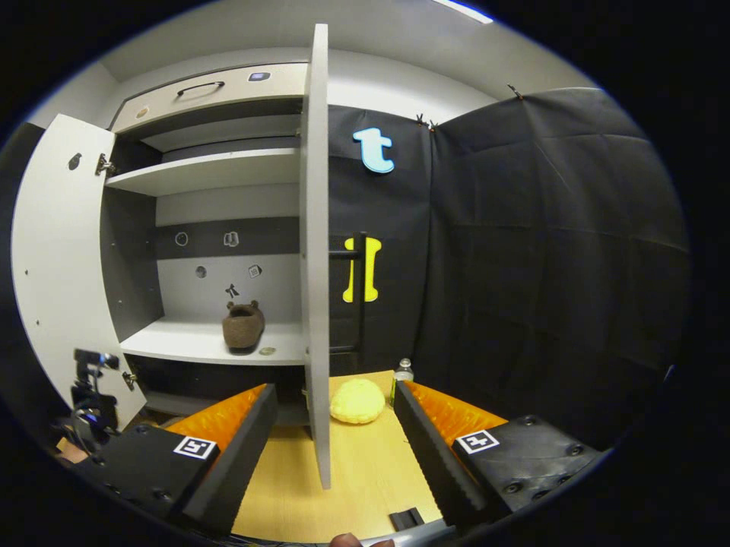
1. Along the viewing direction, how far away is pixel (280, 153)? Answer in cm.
39.8
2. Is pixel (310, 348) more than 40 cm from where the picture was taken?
no
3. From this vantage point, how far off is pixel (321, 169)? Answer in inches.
6.3
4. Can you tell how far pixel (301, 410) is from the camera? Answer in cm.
49.7
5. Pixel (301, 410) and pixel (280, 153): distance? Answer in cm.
65.7
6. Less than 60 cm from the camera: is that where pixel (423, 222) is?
no
